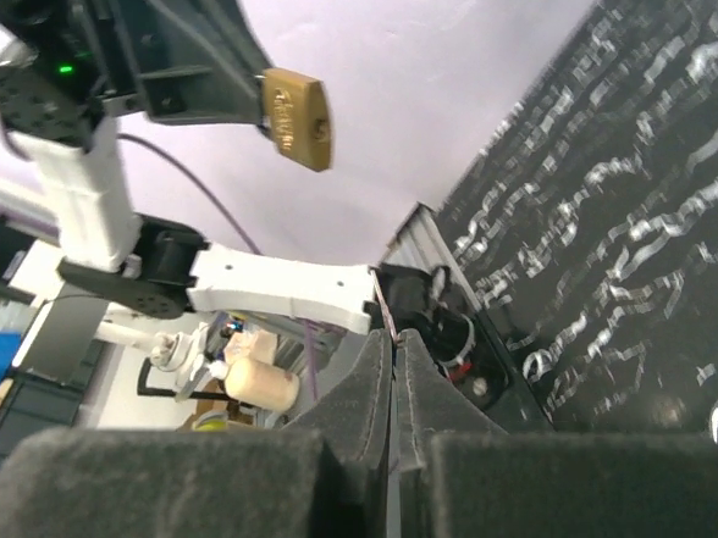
**Find the distance between the spot at pixel <235, 327> and the camera. (Unit: mm) Answer in a sentence.**
It's 1370 millimetres away.

**From the camera's point of view, which is nearer: the spot at pixel <79, 294> or the spot at pixel <564, 31>? Answer in a sentence.**
The spot at pixel <564, 31> sits closer.

**Estimate how far from the lens the spot at pixel <495, 415> is. (Unit: mm) Answer in a sentence.**
It's roughly 554 millimetres from the lens.

